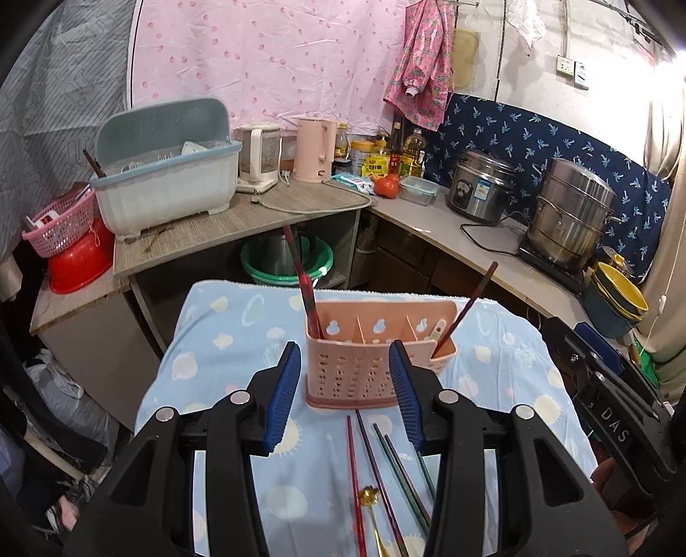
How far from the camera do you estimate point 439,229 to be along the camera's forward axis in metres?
0.801

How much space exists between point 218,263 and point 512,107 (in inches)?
55.73

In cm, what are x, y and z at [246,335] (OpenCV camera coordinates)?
(-15.9, 9.3, 40.5)

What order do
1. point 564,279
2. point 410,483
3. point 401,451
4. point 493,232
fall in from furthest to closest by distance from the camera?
point 493,232
point 564,279
point 401,451
point 410,483

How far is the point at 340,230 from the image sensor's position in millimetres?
982

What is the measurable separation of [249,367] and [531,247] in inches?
34.46

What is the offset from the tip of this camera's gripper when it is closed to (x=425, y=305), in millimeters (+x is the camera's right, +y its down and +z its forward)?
(103, -1, 188)

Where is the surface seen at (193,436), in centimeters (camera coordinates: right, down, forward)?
(-4.6, 4.8, 6.0)

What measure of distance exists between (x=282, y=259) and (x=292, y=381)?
0.818 meters

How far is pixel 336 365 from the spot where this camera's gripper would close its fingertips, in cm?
15.8

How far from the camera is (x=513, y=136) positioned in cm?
86.0

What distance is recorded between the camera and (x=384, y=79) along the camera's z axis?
1.012m

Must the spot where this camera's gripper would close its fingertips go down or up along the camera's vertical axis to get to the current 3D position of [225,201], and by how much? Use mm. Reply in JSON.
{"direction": "up", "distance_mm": 243}

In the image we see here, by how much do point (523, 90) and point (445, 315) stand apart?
1.265 metres

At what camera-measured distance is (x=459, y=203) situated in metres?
0.921

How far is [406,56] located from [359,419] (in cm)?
134.4

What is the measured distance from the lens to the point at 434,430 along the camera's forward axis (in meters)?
0.064

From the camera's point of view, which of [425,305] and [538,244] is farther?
[538,244]

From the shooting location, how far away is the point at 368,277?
1196 mm

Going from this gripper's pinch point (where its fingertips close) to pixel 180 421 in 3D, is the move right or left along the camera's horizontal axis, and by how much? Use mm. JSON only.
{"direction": "left", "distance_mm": 51}

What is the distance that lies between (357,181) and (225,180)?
53.5 centimetres

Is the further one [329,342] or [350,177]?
[350,177]

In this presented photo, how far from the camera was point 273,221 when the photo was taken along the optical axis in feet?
2.091

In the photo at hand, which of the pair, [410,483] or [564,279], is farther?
[564,279]

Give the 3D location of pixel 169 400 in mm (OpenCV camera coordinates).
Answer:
(-250, 175, 287)

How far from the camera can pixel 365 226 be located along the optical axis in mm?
1040

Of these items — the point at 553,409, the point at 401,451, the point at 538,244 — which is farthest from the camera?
the point at 538,244
